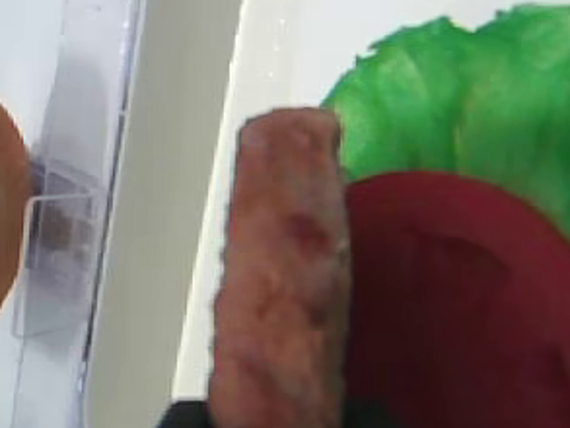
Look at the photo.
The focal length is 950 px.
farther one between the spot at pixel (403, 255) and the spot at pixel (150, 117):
the spot at pixel (150, 117)
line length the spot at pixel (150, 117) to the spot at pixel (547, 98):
4 in
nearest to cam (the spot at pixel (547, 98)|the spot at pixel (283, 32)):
the spot at pixel (547, 98)
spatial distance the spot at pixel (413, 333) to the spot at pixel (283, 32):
4 in
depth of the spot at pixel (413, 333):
6 in
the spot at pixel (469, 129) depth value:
7 in
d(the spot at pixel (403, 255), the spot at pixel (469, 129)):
1 in
